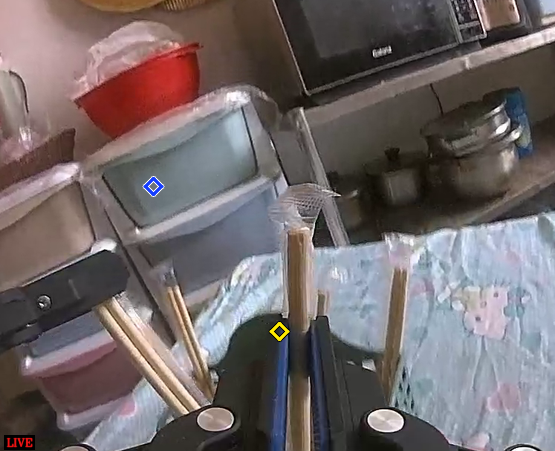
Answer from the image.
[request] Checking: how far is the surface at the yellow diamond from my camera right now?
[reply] It's about 11.3 cm away.
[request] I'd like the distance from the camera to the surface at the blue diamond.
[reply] Depth: 83.7 cm.
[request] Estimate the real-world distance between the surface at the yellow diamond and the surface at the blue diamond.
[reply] The distance is about 76.7 cm.
